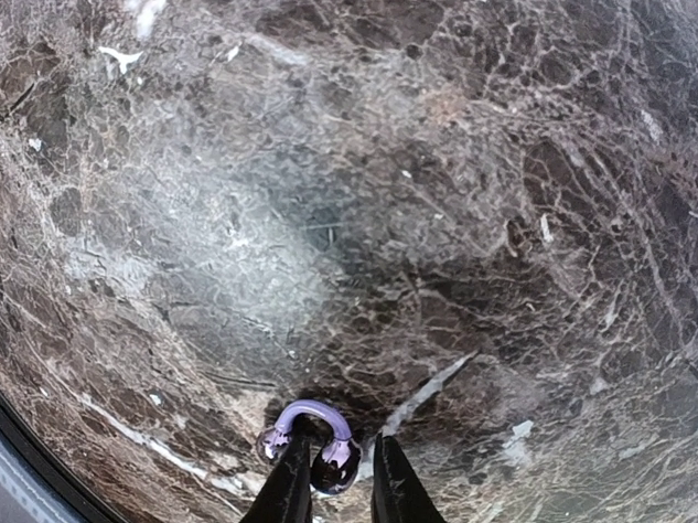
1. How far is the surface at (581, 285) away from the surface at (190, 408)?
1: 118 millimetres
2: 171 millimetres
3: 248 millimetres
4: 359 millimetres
1
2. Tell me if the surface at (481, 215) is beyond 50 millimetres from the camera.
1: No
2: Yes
2
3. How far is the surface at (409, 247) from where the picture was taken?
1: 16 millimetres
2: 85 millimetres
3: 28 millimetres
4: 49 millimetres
2
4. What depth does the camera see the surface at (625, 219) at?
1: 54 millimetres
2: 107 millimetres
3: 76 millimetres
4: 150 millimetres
3
